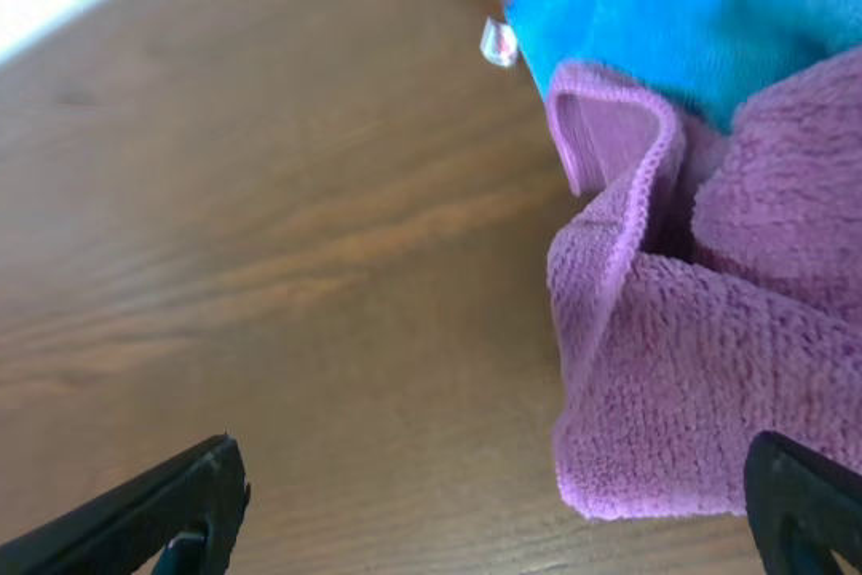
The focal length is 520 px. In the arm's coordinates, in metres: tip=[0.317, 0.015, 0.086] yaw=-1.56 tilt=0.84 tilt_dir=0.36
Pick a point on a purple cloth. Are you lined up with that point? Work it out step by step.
Purple cloth: pixel (776, 293)
Spot straight below the gripper: (559, 475)
Offset right in the image: about 0.058 m
Offset up in the image: about 0.040 m
Image right, in the arm's axes = (cos(yaw), sin(yaw)) = (cos(-1.56), sin(-1.56)) = (0.011, -1.000)
Image up, in the arm's axes = (-sin(yaw), cos(yaw)) = (1.000, 0.011)
Move = offset right * image right + offset up * image up = 0.058 * (0.011, -1.000) + 0.040 * (1.000, 0.011) = (0.041, -0.058) m
Goal = tip + move = (0.317, 0.015) + (0.041, -0.058) = (0.358, -0.043) m
Length of the move = sqrt(0.041^2 + (-0.058)^2) = 0.071 m
Lined up (within 0.02 m)? 0.071 >= 0.02, so no
